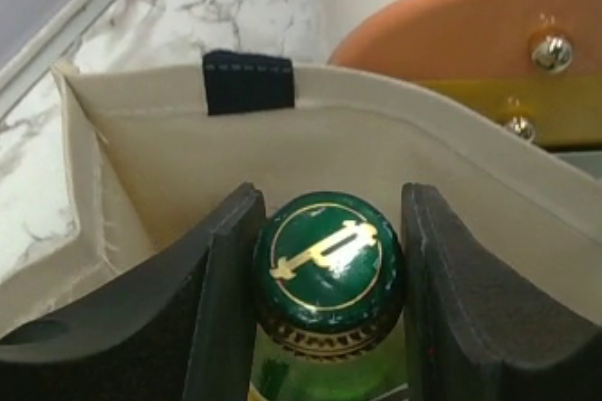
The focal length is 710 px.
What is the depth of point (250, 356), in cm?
12.8
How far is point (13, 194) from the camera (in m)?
0.52
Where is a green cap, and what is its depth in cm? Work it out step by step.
Position in the image: (328, 255)
Endpoints: (328, 192), (328, 358)
Span in pixels = 358 - 192 = 166 px
Actual span ≈ 2.9 cm
Distance = focal length × actual span / span in pixels = 710 × 2.9 / 166 = 12.4 cm
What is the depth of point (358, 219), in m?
0.12
